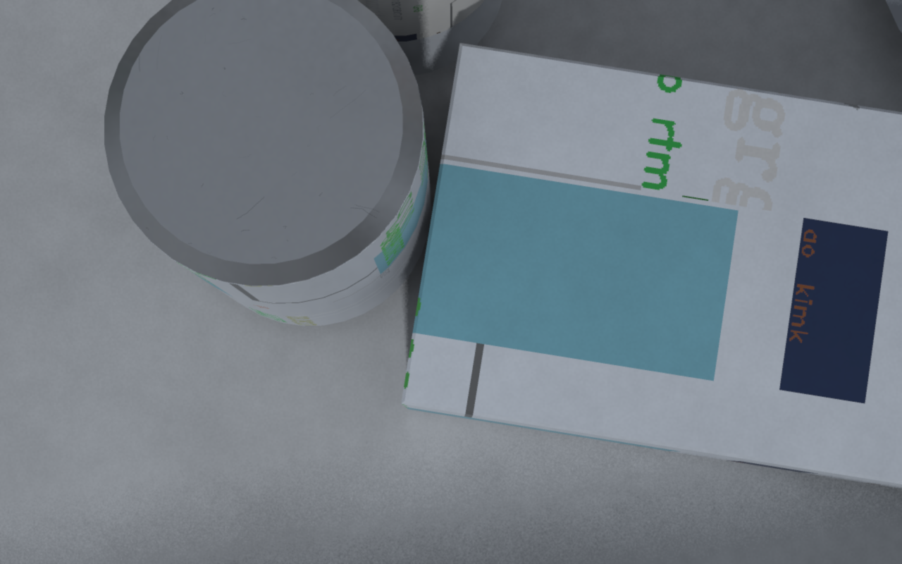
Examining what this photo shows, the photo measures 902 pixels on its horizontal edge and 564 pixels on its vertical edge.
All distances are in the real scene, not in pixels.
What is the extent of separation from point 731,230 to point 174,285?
0.157 m

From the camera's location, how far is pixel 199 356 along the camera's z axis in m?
0.451

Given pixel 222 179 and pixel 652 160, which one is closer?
pixel 222 179

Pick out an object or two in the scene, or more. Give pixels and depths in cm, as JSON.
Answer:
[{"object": "can", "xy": [274, 152], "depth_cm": 33.3}]

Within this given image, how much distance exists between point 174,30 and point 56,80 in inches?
5.30

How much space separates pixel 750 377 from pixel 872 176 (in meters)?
0.057

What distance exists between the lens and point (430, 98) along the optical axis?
458 mm

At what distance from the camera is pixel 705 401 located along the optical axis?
1.267 feet

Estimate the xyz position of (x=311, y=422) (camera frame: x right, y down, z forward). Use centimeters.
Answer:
(-3.8, 3.9, 44.9)

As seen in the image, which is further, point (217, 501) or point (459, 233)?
point (217, 501)

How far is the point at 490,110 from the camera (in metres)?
0.393

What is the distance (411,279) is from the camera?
17.84 inches

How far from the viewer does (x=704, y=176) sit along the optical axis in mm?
391

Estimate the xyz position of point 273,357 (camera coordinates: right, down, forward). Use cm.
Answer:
(-4.9, 2.1, 45.1)

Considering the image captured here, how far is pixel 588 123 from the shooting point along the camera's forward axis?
0.393m

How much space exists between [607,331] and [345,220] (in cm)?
8.5

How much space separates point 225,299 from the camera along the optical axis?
45.3cm

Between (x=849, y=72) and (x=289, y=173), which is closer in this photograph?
(x=289, y=173)
